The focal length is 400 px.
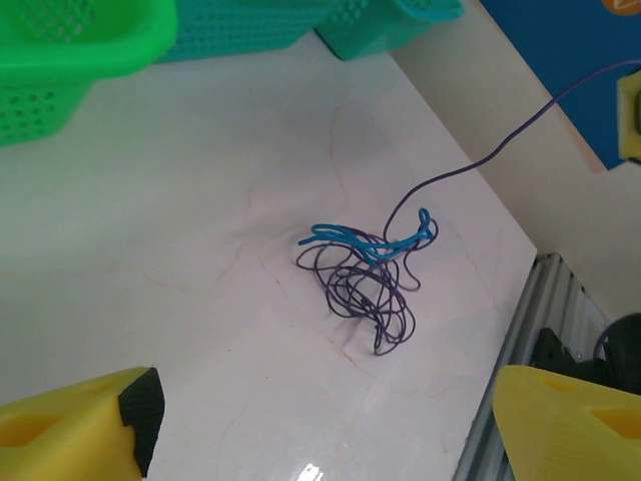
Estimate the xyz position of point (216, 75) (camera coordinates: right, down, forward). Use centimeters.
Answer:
(-9.0, -14.2, 34.0)

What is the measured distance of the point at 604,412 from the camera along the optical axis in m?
0.070

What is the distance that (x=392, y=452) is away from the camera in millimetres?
269

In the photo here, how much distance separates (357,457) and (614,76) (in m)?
0.585

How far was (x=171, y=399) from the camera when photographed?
203 mm

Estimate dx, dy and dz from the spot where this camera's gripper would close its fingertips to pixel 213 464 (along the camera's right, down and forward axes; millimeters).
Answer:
(-57, 80, 107)

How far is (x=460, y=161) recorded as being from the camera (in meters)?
0.572

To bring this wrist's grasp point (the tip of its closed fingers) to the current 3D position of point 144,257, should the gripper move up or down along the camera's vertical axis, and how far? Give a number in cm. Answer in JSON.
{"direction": "up", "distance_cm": 2.5}

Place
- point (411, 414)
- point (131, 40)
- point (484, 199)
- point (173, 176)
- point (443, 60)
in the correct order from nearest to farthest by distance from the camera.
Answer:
point (131, 40) → point (173, 176) → point (411, 414) → point (484, 199) → point (443, 60)

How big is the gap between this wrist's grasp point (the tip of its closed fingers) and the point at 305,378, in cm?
17.1

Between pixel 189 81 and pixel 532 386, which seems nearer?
pixel 532 386

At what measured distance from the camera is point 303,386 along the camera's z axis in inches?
9.93

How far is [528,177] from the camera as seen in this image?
628 mm

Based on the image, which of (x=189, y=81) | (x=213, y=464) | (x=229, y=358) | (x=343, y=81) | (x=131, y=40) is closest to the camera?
(x=131, y=40)

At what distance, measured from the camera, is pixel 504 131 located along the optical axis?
2.040 feet

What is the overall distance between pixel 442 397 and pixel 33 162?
0.329m

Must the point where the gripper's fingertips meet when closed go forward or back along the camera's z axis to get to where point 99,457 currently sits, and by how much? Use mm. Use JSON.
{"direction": "back", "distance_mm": 23}

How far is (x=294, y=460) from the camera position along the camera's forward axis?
0.226 metres

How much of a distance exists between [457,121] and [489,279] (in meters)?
0.311

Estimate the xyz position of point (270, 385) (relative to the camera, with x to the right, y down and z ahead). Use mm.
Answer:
(-30, 88, 239)

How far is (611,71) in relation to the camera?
0.525m

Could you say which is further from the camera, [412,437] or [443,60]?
[443,60]

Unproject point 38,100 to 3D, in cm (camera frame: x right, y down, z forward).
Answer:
(-12.9, -6.3, 17.8)

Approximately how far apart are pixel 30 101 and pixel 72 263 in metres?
0.080

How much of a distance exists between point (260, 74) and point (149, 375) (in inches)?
13.69

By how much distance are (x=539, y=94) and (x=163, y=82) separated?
53.3 cm
